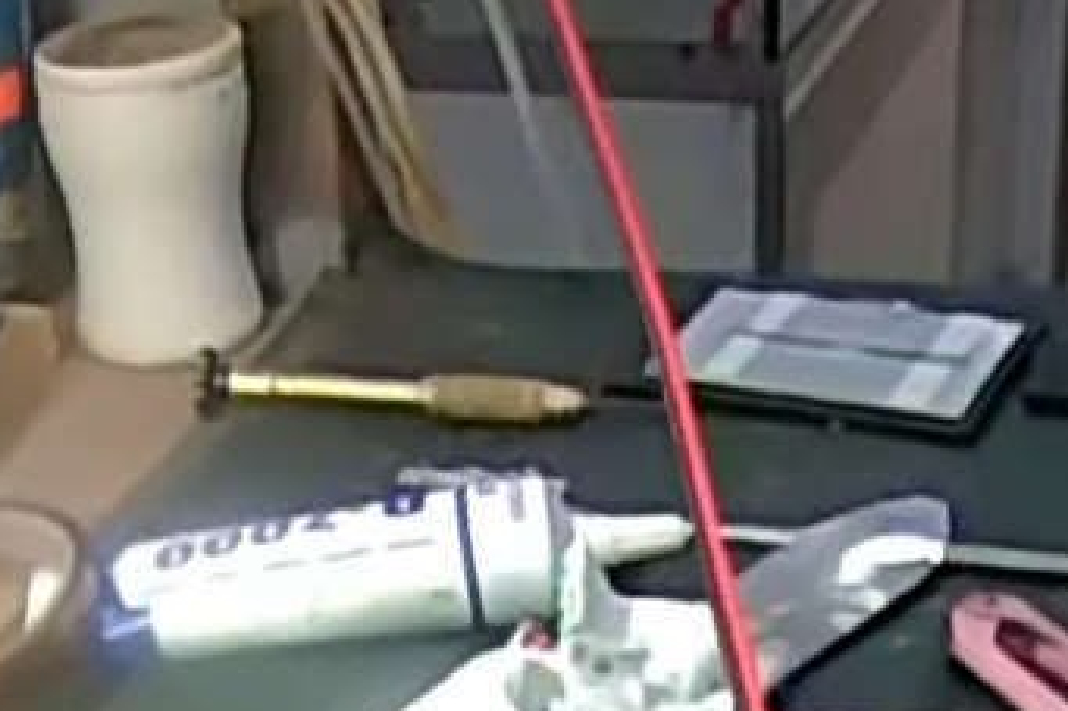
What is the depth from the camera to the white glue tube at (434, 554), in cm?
47.4
